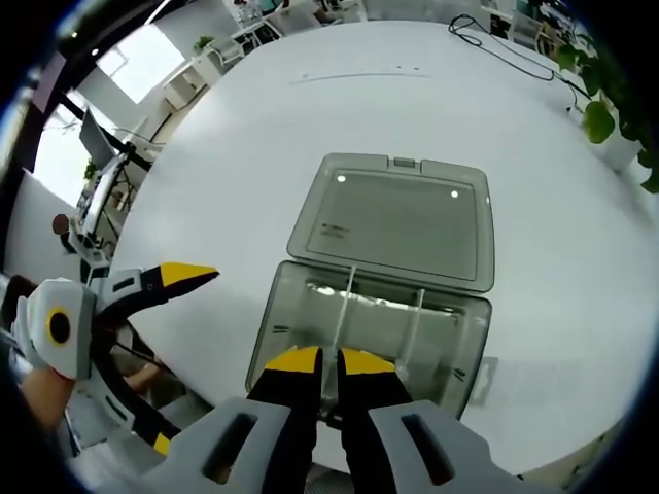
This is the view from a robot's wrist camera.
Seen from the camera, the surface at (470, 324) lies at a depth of 13.3 centimetres.
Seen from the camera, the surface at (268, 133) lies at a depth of 30.7 centimetres.
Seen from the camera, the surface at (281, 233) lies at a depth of 23.3 centimetres.
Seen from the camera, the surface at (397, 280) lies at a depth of 14.2 centimetres.
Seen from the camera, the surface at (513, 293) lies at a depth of 14.4 centimetres.
